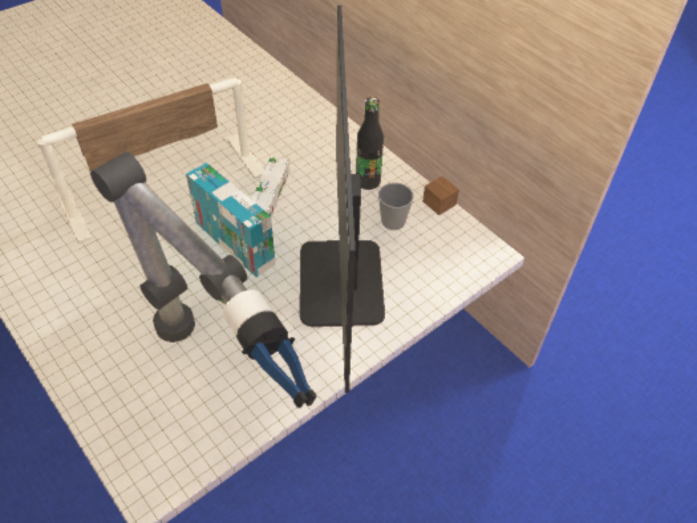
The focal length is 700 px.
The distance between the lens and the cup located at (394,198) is 1.54 meters.
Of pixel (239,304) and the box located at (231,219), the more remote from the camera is the box located at (231,219).
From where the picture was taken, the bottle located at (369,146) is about 1.52 meters away.
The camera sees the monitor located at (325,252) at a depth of 1.48 meters.
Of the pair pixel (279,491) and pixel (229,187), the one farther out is pixel (279,491).
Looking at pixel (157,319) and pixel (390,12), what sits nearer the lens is pixel (157,319).
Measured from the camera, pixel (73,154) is 1.67 meters away.
